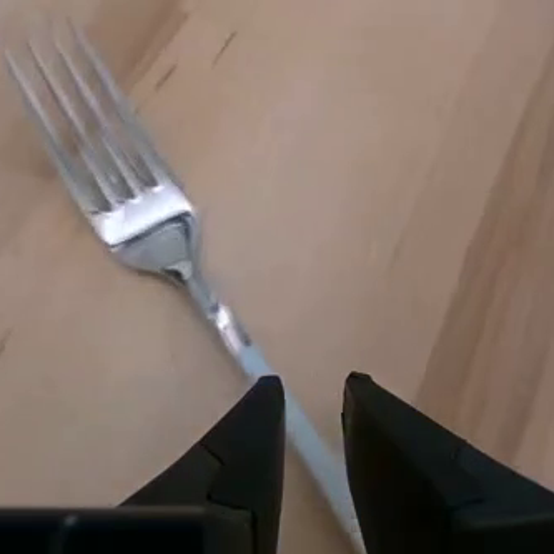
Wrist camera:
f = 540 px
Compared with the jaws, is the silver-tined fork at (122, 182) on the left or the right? Left.
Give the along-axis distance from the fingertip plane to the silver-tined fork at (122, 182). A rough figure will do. 5 cm.
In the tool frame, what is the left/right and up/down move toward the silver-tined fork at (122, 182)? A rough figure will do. 5 cm left / 3 cm up.
